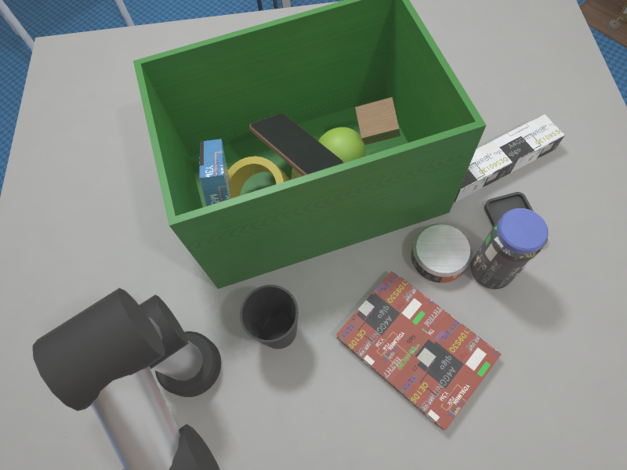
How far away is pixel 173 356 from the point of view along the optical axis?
0.541 m

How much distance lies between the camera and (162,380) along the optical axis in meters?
0.633

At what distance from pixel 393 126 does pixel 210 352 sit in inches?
16.15

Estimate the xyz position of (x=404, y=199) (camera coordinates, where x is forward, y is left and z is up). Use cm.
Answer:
(65.4, -12.6, 4.9)

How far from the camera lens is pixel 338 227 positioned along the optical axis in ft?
2.186

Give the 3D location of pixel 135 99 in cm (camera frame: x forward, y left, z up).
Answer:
(89.0, 33.5, 25.4)

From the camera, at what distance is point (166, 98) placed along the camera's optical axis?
0.693 m

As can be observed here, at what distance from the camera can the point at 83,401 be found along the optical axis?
349 millimetres

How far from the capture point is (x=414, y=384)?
24.62 inches

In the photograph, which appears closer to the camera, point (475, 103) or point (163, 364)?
point (163, 364)

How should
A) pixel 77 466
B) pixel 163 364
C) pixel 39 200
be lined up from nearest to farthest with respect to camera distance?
pixel 163 364 → pixel 77 466 → pixel 39 200

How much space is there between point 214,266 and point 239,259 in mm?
35

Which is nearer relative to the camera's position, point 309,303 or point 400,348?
point 400,348

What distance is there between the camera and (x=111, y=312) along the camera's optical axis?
350 millimetres

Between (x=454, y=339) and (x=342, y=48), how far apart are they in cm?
45.6

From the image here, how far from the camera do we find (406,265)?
71.7 centimetres

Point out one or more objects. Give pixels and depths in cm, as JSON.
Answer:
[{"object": "jar", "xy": [509, 247], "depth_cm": 57.4}, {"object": "book", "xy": [418, 348], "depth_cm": 64.4}, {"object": "can", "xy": [441, 253], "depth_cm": 68.4}, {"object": "box", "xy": [509, 153], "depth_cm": 74.2}]

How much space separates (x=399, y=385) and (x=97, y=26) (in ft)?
7.031
